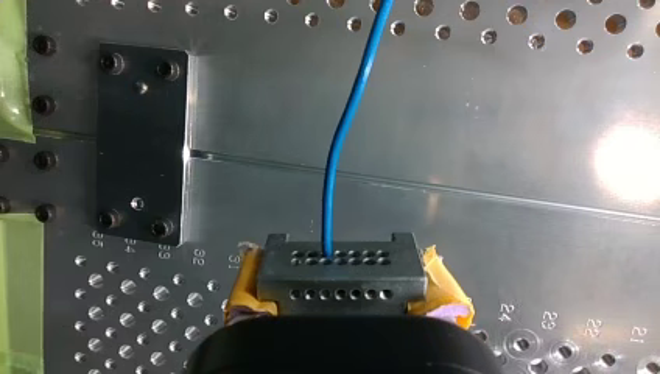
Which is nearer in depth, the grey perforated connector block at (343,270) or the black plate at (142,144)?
the grey perforated connector block
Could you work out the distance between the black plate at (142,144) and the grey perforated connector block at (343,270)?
16.8 cm
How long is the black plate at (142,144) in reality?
9.9 cm
